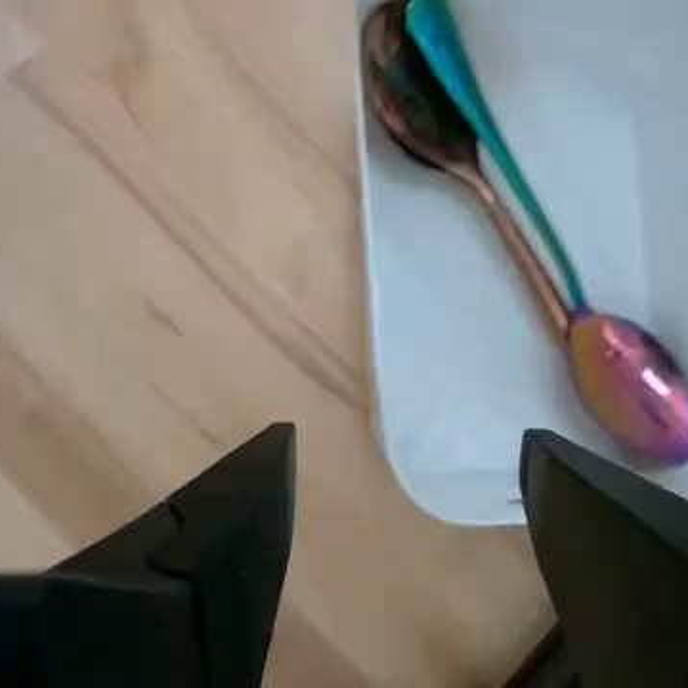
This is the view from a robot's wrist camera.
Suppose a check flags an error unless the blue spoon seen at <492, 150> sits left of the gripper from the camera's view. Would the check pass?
No.
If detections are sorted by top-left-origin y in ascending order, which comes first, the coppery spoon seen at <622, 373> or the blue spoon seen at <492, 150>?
The blue spoon.
